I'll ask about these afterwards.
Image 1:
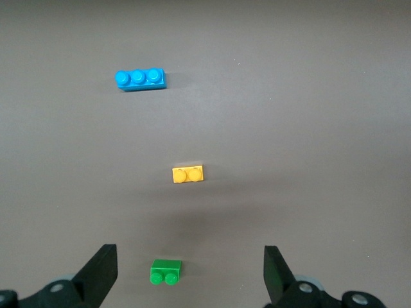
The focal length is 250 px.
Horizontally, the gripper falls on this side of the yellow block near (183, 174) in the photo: right
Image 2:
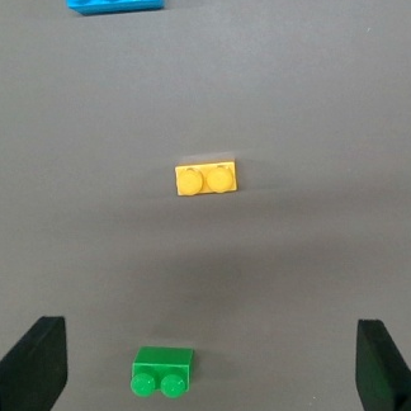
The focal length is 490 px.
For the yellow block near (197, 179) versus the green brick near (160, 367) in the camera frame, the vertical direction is up.
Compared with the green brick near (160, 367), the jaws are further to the right in the image.
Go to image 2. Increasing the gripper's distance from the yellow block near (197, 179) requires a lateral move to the right.
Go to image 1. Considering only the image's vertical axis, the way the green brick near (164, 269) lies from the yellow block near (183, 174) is down.
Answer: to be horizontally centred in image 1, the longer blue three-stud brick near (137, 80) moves right.
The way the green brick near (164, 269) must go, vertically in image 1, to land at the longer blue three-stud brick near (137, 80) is up.
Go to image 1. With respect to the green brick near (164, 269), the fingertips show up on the right side of the frame.
